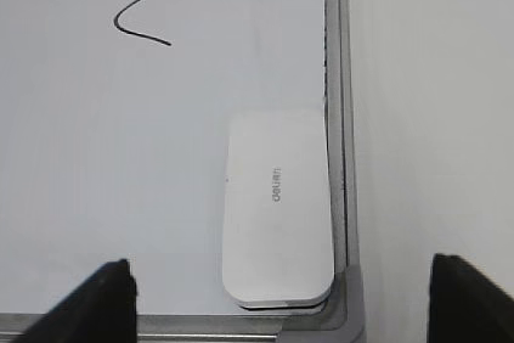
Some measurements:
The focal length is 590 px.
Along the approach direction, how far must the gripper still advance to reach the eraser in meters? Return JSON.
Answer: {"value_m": 0.213}
